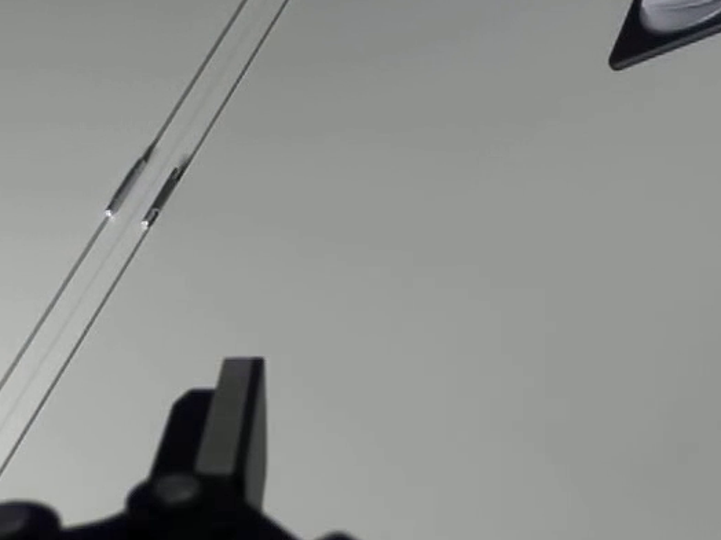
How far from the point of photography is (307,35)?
91.8cm

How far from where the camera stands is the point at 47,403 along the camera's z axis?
0.76 metres

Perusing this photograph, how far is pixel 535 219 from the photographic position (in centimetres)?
77.2

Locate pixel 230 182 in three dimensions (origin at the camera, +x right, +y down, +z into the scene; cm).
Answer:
(-11.7, -7.9, 84.4)

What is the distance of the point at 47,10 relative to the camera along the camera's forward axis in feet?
3.29

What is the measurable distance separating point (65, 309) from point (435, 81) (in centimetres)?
38.7

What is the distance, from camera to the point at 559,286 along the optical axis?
0.74 metres

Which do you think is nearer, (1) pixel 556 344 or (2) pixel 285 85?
(1) pixel 556 344

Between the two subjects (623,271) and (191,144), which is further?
(191,144)

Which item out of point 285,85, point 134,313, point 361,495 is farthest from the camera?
point 285,85

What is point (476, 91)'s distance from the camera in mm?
848

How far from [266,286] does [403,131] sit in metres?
0.19

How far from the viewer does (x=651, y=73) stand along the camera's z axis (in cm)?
82.4

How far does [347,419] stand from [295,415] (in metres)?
0.04

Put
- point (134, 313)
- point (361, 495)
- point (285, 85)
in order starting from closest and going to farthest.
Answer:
1. point (361, 495)
2. point (134, 313)
3. point (285, 85)

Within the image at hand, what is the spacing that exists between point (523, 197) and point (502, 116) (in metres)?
0.09

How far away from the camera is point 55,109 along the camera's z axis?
926 millimetres

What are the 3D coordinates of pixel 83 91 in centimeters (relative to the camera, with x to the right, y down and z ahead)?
(-27.7, -17.9, 93.4)

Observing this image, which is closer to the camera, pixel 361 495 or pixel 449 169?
pixel 361 495

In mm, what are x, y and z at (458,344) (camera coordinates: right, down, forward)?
(75, 57, 727)

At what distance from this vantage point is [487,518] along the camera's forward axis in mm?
659

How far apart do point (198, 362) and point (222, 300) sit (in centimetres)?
5.7

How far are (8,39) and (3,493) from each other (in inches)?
19.97
